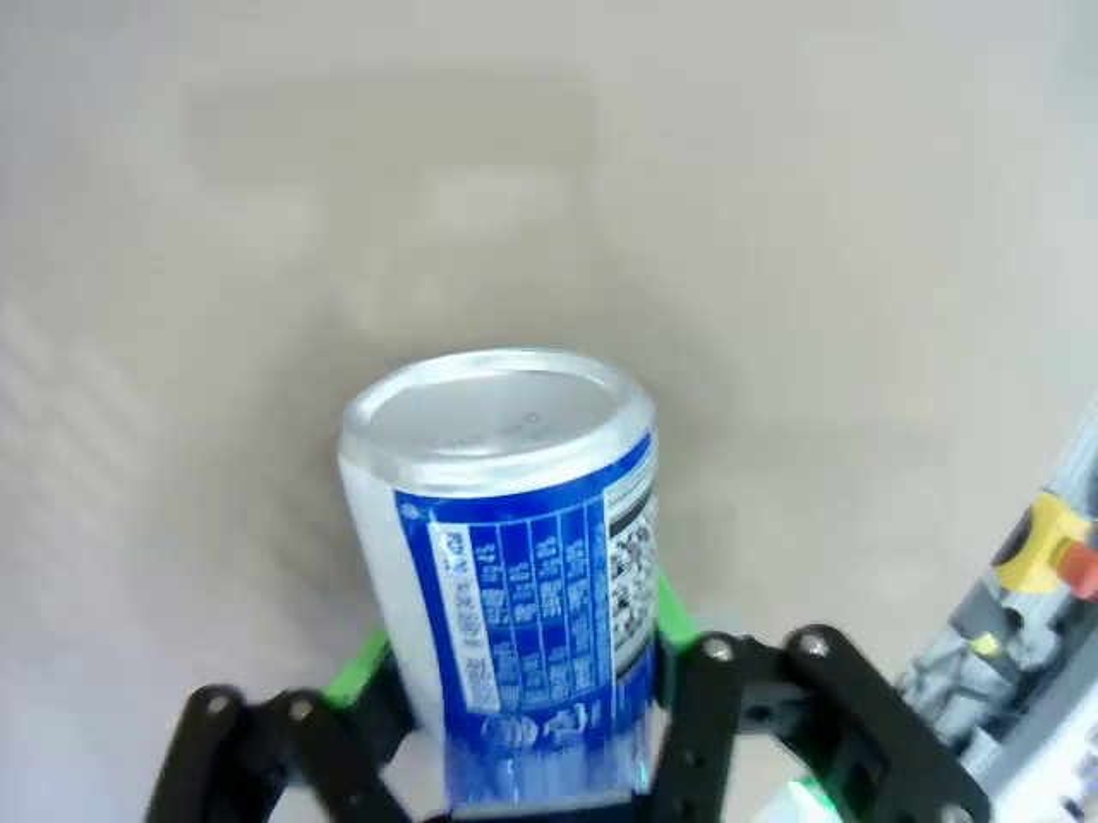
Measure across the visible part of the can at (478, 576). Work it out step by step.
Real span ≈ 4.8 cm
Edges: (373, 576), (656, 576)
Apparent span = 656 − 373 = 283 px
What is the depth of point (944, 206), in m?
0.140
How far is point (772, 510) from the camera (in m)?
0.163
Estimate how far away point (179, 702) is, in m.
0.142
